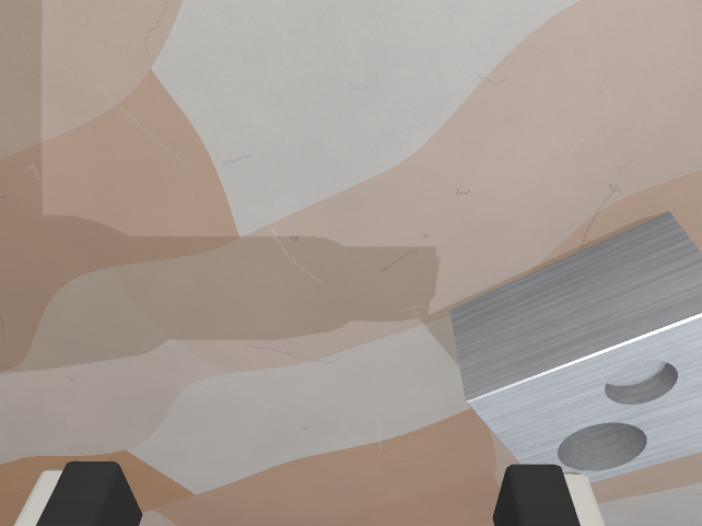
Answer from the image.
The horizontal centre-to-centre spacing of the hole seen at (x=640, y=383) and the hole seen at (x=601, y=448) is 3.1 centimeters.
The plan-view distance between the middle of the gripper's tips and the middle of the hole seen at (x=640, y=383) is 8.6 centimeters.
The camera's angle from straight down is 38 degrees.
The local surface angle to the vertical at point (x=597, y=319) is 0 degrees.
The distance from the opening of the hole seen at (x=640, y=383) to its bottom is 0.7 centimeters.
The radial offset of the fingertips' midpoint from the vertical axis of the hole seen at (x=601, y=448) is 9.4 centimeters.
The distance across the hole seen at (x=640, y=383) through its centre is 1.9 centimeters.
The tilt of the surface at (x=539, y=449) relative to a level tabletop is 0 degrees.
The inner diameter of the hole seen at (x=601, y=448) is 2.6 centimeters.
